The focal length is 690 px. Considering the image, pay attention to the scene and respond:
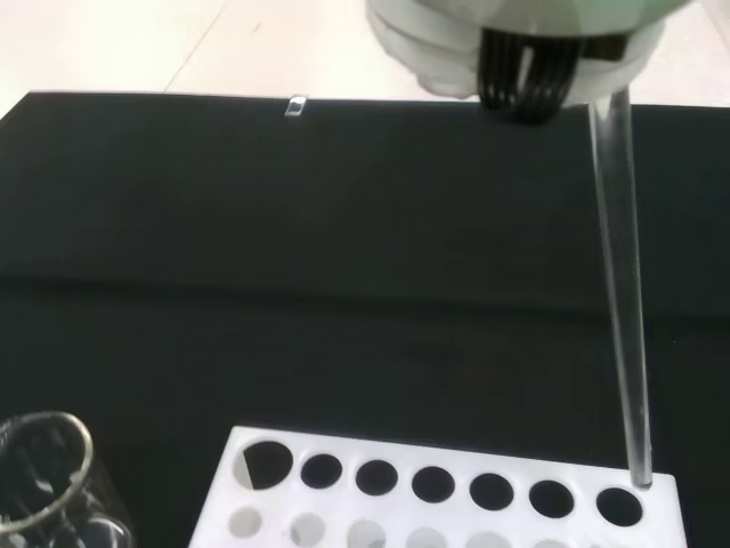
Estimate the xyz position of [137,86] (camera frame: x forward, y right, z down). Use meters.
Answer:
(0.898, -0.295, -0.242)

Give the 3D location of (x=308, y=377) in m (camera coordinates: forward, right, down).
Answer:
(0.515, -0.044, 0.076)

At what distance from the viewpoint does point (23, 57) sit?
97.7 cm

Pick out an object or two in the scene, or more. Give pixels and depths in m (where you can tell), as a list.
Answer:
- rod (622,285)
- rack (456,498): 0.353 m
- beaker (51,480)

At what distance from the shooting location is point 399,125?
783 mm

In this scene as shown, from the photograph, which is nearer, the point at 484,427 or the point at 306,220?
the point at 484,427

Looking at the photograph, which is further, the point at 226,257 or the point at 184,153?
the point at 184,153

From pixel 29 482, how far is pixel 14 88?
2.212 ft

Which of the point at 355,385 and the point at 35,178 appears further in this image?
the point at 35,178

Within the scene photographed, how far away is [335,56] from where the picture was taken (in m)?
0.935

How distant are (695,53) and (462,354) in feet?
2.005

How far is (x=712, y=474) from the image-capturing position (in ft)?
1.458

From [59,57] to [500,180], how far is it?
0.654 metres

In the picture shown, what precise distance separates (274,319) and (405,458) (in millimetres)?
219

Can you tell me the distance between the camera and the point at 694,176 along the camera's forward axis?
0.687 meters

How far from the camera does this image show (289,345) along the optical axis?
0.540 metres

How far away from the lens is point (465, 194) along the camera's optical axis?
68.0 cm

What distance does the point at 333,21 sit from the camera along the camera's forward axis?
102.2 centimetres
